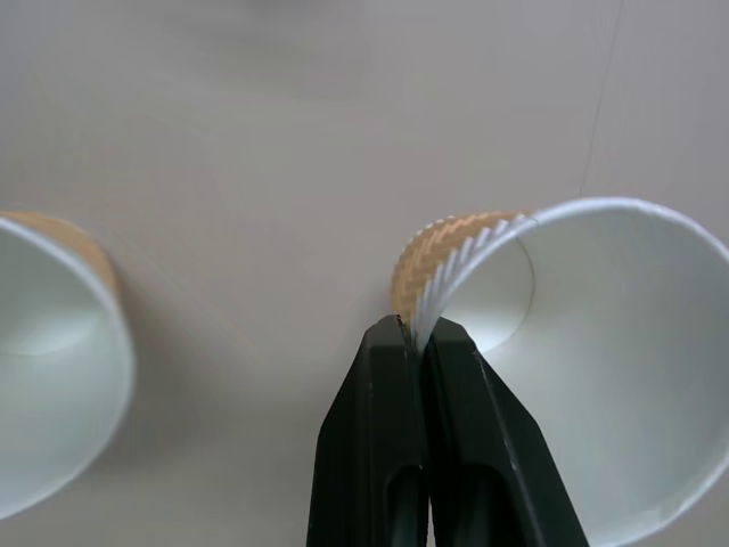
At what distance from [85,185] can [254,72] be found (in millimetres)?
79

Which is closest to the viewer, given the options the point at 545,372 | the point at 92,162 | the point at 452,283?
the point at 452,283

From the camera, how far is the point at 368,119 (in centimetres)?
21.0

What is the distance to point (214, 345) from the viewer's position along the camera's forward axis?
205 millimetres

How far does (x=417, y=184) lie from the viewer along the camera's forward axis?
0.750ft

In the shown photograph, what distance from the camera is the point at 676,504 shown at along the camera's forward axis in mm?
87

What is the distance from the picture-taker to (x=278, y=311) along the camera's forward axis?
21.4 cm

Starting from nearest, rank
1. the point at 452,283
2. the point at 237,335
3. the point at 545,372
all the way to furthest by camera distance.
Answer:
1. the point at 452,283
2. the point at 545,372
3. the point at 237,335

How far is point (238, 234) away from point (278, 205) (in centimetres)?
2.2

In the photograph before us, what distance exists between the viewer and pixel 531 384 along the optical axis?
0.451ft

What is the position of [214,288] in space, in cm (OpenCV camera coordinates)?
(-6.4, 0.7, 19.9)

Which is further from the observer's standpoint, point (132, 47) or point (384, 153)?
point (384, 153)

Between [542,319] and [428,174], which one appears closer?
[542,319]

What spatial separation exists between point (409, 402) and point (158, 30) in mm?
170

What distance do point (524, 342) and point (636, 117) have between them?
0.199m

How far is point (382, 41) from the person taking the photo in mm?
204

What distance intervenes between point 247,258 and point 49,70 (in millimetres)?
99

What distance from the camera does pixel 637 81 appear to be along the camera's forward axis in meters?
0.259

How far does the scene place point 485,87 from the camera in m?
0.231

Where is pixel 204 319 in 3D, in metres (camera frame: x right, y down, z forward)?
(-0.069, 0.020, 0.201)

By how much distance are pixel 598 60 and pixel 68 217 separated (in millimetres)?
272

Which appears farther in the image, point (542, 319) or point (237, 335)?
point (237, 335)

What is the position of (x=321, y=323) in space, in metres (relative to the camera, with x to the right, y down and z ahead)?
(-0.018, 0.024, 0.224)
